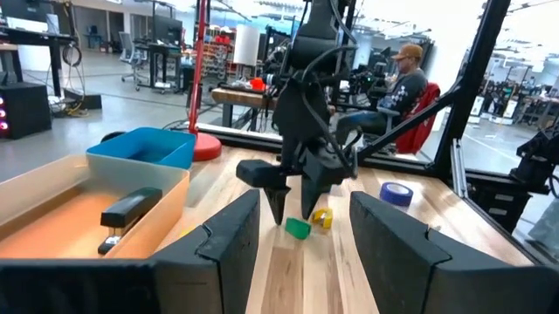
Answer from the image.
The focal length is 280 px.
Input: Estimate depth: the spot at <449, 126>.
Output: ~0.71 m
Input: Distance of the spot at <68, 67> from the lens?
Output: ~3.72 m
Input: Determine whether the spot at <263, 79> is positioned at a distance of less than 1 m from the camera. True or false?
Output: false
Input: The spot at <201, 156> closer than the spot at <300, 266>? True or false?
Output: false
